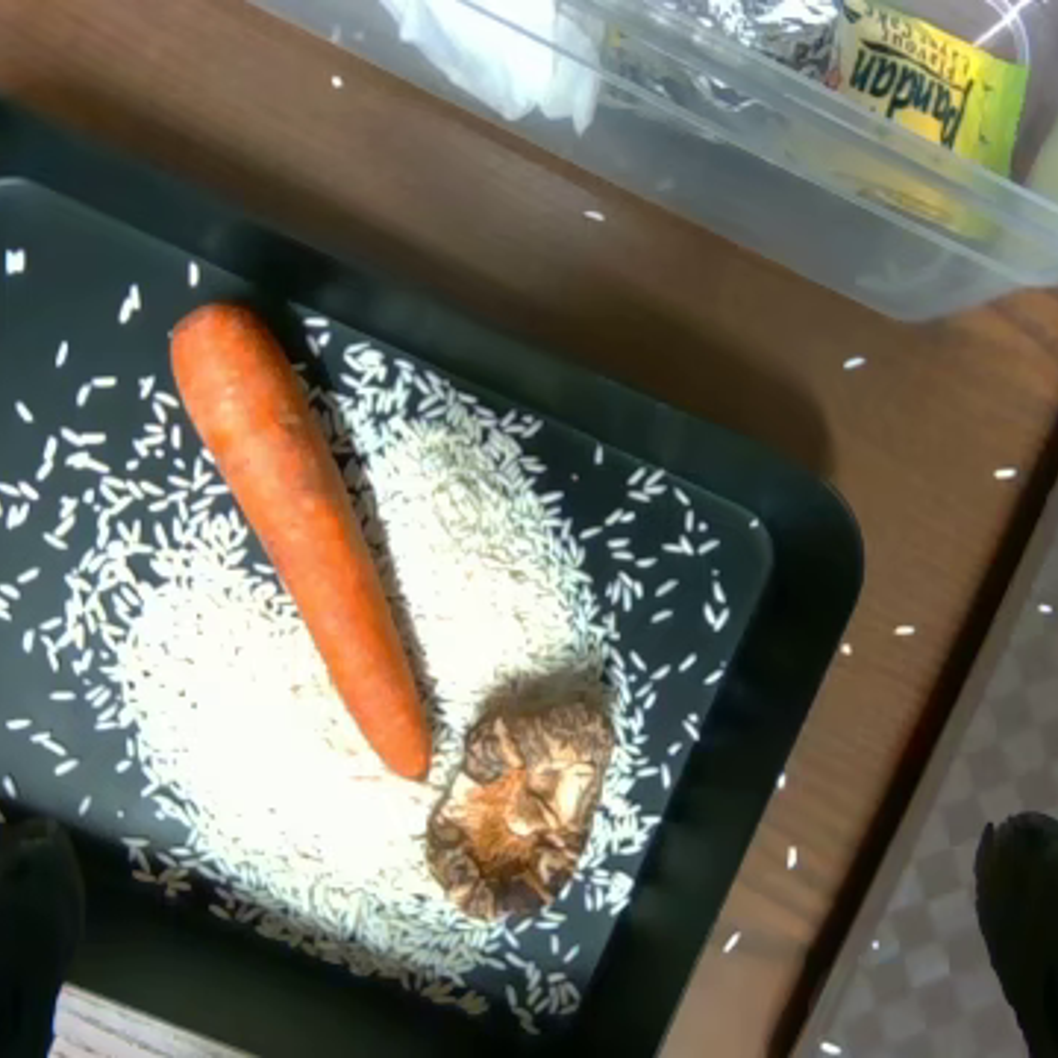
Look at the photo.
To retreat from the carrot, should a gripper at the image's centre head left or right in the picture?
right

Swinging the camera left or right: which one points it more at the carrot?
left

